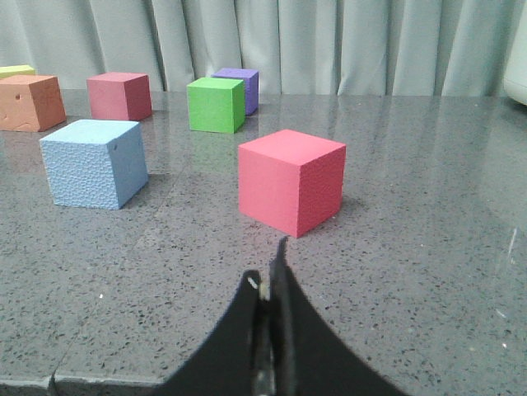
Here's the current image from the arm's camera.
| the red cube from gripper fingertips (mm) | 177 |
